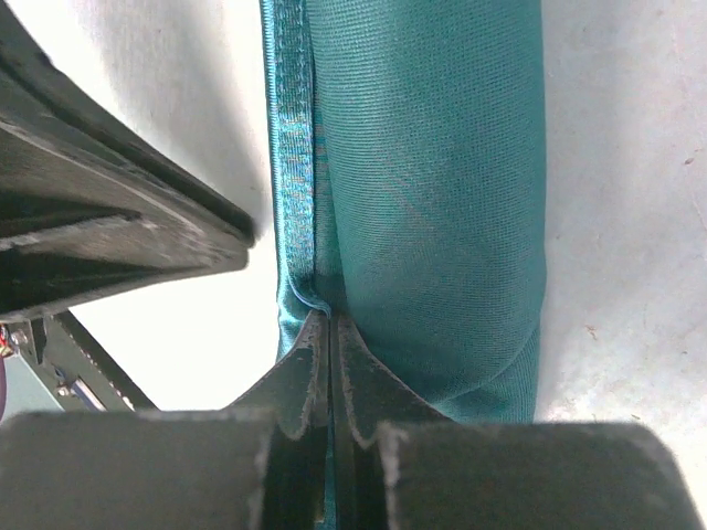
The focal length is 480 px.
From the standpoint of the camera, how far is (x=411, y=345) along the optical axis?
11.9 centimetres

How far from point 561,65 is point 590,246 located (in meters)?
0.038

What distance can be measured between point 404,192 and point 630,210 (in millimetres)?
45

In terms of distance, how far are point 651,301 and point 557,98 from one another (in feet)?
0.151

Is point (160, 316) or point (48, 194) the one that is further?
point (160, 316)

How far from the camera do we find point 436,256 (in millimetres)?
107

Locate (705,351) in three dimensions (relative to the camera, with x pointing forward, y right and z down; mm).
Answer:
(98, 71, 18)

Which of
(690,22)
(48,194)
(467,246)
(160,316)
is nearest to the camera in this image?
(690,22)

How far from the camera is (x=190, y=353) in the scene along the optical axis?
0.233 m

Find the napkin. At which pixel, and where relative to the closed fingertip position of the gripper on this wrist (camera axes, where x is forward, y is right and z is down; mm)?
[425,166], offset (-50, 22, -37)

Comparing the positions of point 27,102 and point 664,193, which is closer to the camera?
point 664,193

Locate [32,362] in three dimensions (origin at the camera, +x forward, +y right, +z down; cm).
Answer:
(39.9, -27.9, 8.5)

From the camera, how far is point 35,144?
4.61 inches

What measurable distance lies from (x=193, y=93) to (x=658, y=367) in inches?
6.02

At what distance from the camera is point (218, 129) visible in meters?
0.158

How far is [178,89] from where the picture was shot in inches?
6.35

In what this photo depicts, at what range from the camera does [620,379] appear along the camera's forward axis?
11.0cm

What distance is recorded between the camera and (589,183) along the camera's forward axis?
0.098m
